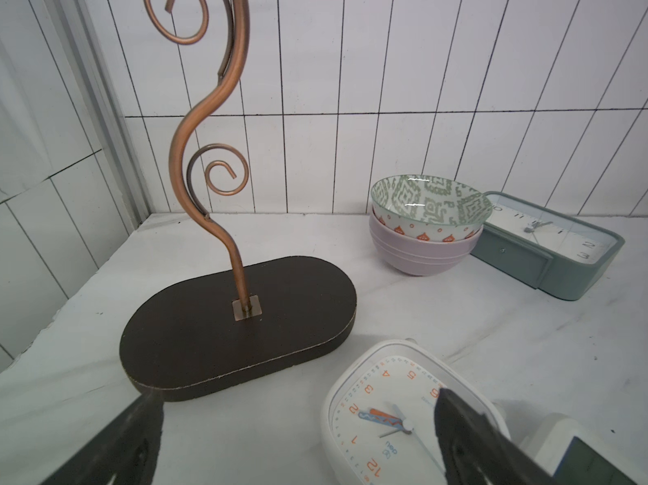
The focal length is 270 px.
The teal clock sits 34.2cm from the gripper's fingertips.
